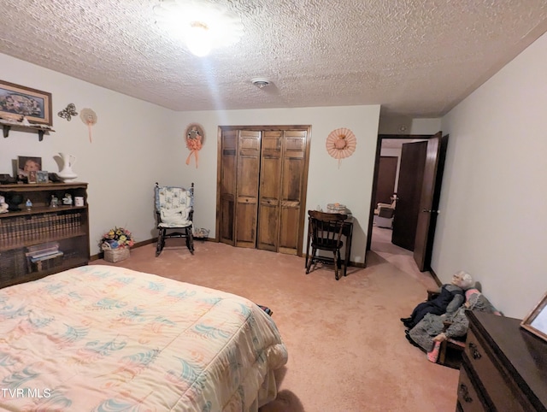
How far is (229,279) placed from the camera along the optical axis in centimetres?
316

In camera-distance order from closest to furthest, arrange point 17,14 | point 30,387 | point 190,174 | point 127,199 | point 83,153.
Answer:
point 30,387 → point 17,14 → point 83,153 → point 127,199 → point 190,174

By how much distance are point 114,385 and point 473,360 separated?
148 cm

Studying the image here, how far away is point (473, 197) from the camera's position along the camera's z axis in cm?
247

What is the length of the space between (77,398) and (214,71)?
2642mm

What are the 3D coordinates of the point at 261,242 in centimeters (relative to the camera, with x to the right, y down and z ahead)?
(-21, 62, 438)

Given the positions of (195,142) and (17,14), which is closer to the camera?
(17,14)

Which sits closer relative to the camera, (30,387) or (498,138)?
(30,387)

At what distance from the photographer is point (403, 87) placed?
9.12 feet

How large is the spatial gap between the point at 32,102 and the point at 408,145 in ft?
18.9

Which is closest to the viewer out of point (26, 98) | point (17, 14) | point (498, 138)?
point (17, 14)

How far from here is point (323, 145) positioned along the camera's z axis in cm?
386

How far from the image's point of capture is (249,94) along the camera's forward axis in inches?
131

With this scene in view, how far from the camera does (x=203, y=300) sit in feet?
4.50

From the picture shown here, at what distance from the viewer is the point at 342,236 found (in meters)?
3.82

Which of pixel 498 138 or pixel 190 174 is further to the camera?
pixel 190 174

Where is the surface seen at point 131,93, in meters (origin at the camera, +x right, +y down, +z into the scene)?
(-2.01, -1.59, 3.60)

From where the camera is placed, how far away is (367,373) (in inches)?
70.6

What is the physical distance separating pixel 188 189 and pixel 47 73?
233cm

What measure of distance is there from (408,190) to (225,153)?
357cm

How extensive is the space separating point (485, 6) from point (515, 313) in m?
1.86

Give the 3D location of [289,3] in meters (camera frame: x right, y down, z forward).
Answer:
(0.09, -1.18, 1.49)

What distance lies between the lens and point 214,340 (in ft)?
3.57
